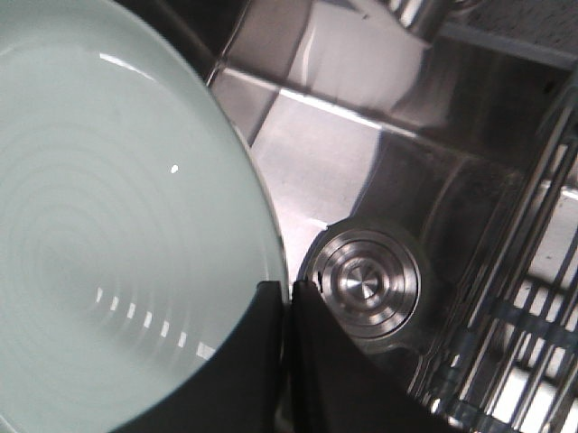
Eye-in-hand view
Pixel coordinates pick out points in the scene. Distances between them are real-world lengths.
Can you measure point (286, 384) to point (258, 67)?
459 mm
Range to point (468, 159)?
456 mm
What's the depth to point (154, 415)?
61 mm
